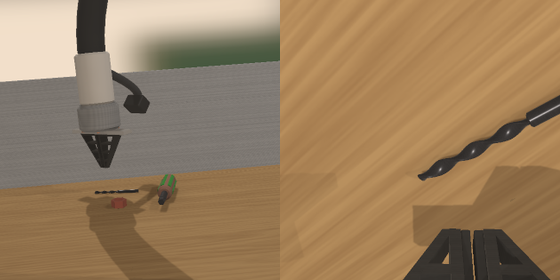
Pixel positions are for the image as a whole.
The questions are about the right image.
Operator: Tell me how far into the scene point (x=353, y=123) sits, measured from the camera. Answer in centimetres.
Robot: 14.6 cm
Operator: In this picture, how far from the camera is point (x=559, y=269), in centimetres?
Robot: 19.1 cm
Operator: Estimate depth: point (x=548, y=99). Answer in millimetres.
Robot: 141 mm
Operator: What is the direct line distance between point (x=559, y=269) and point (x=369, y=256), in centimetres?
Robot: 7.4 cm
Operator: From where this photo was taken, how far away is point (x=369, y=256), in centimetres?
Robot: 18.4 cm
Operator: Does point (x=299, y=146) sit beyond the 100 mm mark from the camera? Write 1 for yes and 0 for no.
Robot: 1
